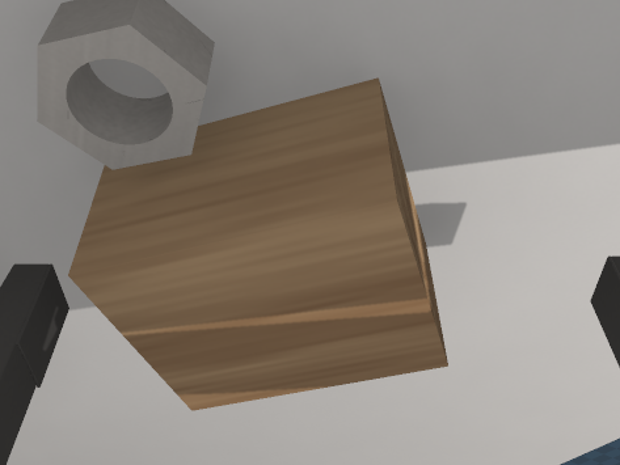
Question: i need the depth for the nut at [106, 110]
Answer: The nut at [106, 110] appears at a camera distance of 115 millimeters.

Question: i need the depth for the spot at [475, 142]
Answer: The spot at [475, 142] appears at a camera distance of 129 millimeters.

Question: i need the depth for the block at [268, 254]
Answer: The block at [268, 254] appears at a camera distance of 104 millimeters.

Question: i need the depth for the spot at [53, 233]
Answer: The spot at [53, 233] appears at a camera distance of 147 millimeters.

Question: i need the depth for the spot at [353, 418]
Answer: The spot at [353, 418] appears at a camera distance of 212 millimeters.

